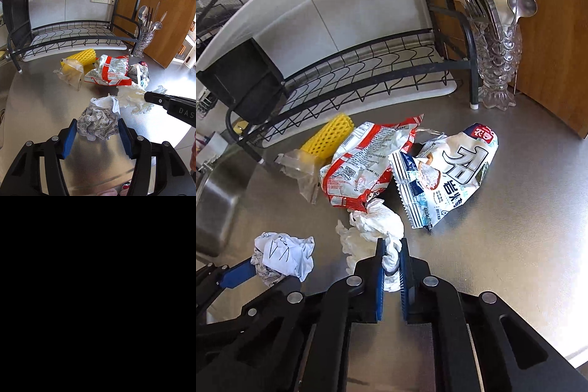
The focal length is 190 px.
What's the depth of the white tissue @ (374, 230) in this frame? 12.6 centimeters
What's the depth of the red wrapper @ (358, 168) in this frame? 16.3 centimeters
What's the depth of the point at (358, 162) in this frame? 16.8 centimeters
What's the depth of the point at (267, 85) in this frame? 32.5 centimeters
